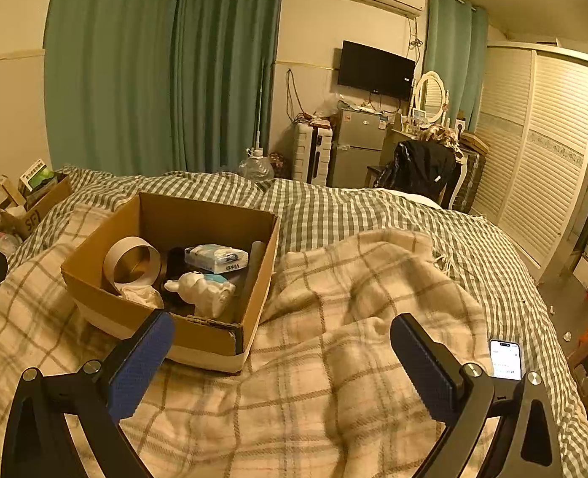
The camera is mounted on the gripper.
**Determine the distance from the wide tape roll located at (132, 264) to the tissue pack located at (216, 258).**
0.179 m.

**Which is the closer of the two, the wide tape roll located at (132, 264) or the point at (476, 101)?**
The wide tape roll located at (132, 264).

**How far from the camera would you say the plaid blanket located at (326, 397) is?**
0.206 m.

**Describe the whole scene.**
An open cardboard box holding a roll of tape, a small packet and a white object sits on a bed with checked and plaid bedding. Two dark gripper jaws reach in from the bottom of the view, and a phone with its screen lit lies on the right. Behind the bed are green curtains, a suitcase, a small fridge, a wall-mounted screen, an oval mirror and a white louvred wardrobe.

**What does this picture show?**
It shows a bedroom seen from a robot gripper's camera, with an open box of small items resting on a plaid-covered bed.

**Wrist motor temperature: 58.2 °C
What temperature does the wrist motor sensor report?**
The wrist motor is at 58.2 °C.

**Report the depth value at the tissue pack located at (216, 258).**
0.283 m.

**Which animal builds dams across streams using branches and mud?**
The beaver builds dams from branches and mud.

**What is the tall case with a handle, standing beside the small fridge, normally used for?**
Carrying belongings when travelling

